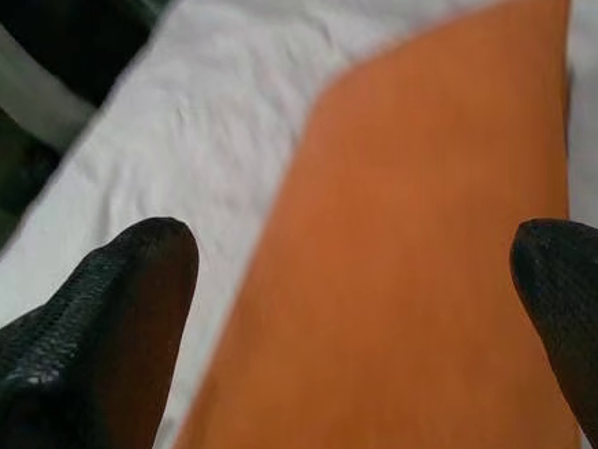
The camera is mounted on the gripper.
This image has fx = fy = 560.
**Need to know the nearer one: point (396, 236) or point (173, 80).
Options: point (396, 236) | point (173, 80)**
point (396, 236)

**Of point (370, 303) and point (132, 171), is the latter farther from the camera?
Options: No | Yes**
Yes

**What's the depth to point (427, 285)?
Options: 46.6 centimetres | 87.5 centimetres | 24.8 centimetres**
24.8 centimetres

**Work out how far point (363, 322) is from the camera's viewpoint.
Options: 25.2 centimetres | 47.0 centimetres**
25.2 centimetres

**Depth to point (342, 430), please.
Options: 80.3 centimetres | 22.8 centimetres | 42.8 centimetres**
22.8 centimetres

**How much is the distance from point (342, 430) to point (173, 80)?
Options: 134.4 centimetres | 73.0 centimetres**
73.0 centimetres

